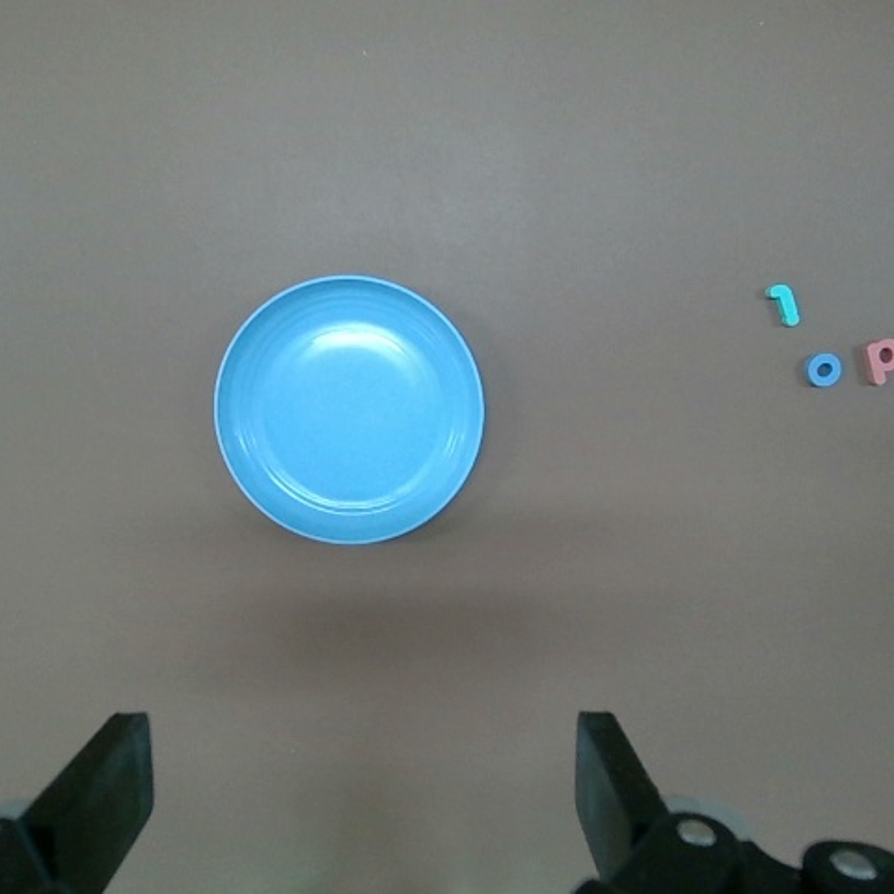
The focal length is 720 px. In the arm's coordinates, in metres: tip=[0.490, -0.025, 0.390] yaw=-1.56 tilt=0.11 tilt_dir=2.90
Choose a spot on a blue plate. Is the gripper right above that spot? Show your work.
Blue plate: pixel (351, 401)
Going straight down, the gripper lands at: (411, 439)
Gap right in the image ~ -0.045 m
Gap up in the image ~ 0.030 m
Image right, in the arm's axes = (cos(yaw), sin(yaw)) = (cos(-1.56), sin(-1.56)) = (0.011, -1.000)
Image up, in the arm's axes = (-sin(yaw), cos(yaw)) = (1.000, 0.011)
Move = gap right * image right + gap up * image up = -0.045 * (0.011, -1.000) + 0.030 * (1.000, 0.011) = (0.030, 0.045) m
Target = tip + move = (0.490, -0.025) + (0.030, 0.045) = (0.520, 0.020) m
Length of the move = sqrt(0.030**2 + 0.045**2) = 0.054 m
Lined up (within 0.02 m)? 0.054 >= 0.02, so no
